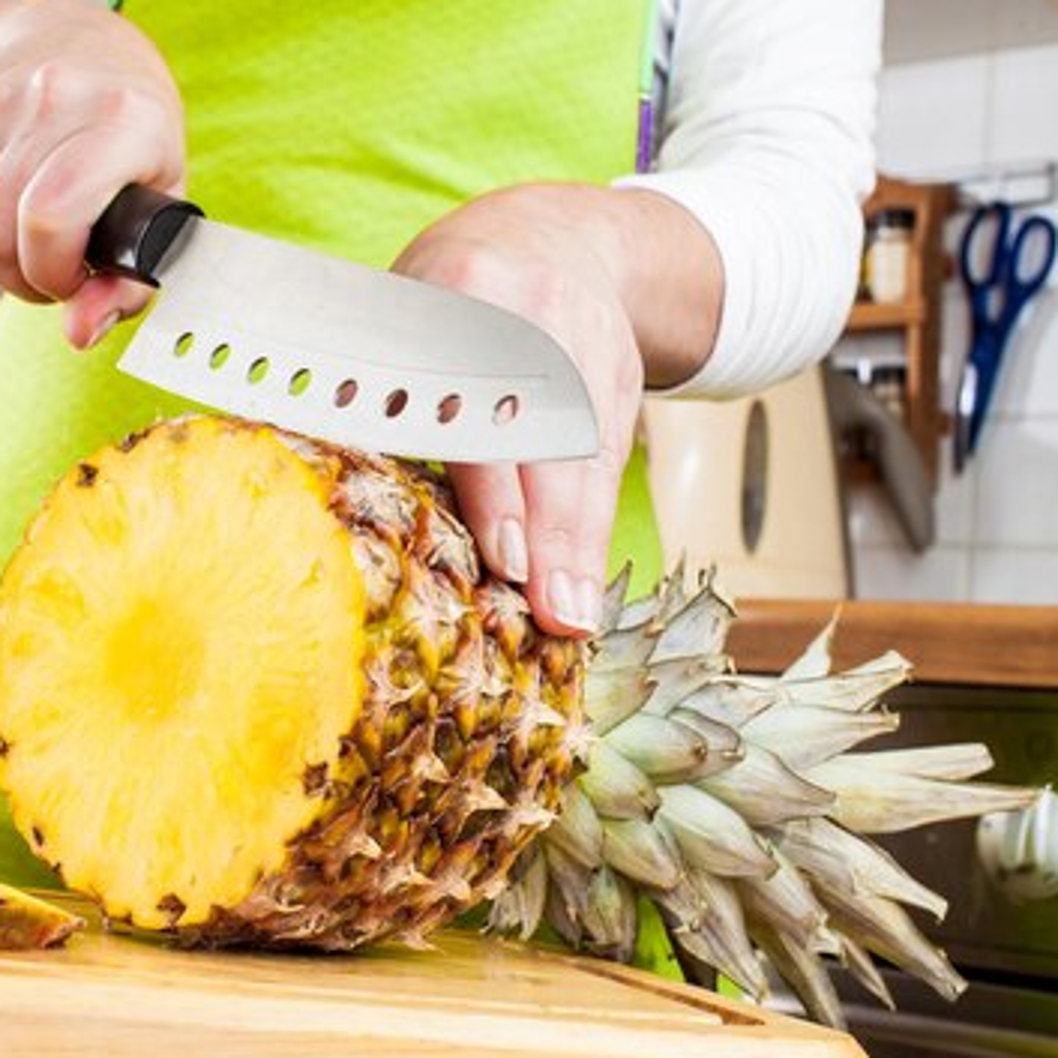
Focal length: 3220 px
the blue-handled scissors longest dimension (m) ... 0.20
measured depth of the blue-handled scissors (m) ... 2.40
